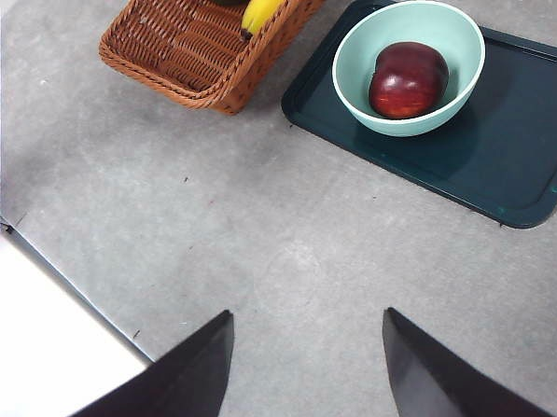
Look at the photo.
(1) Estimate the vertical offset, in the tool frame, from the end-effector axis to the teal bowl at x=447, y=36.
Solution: Up: 8.9 cm
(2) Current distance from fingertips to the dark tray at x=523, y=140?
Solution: 30.1 cm
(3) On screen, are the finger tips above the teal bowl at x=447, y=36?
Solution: No
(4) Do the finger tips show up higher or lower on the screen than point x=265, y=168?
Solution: Lower
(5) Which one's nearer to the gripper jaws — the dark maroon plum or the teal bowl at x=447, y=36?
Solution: The dark maroon plum
